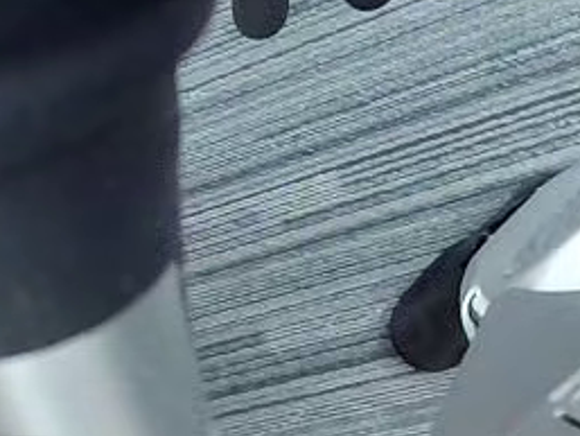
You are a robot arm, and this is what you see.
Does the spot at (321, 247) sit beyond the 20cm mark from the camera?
yep

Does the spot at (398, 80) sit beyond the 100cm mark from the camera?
nope

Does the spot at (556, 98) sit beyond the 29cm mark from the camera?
yep

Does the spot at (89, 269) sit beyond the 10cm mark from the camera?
nope

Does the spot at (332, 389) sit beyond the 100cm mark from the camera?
nope

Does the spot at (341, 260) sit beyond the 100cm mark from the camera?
nope

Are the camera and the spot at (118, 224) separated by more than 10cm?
nope

